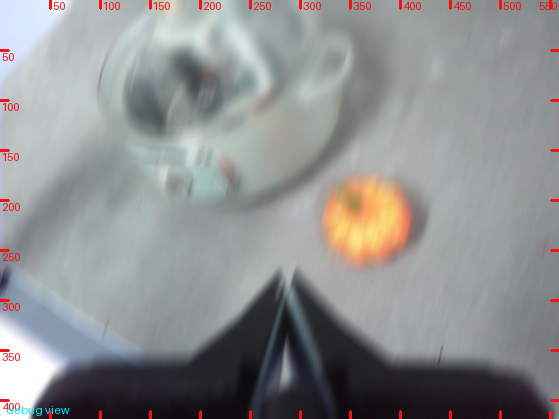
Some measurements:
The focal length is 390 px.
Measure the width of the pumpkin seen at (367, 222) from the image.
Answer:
8.1 centimetres
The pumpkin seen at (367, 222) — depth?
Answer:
36.3 centimetres
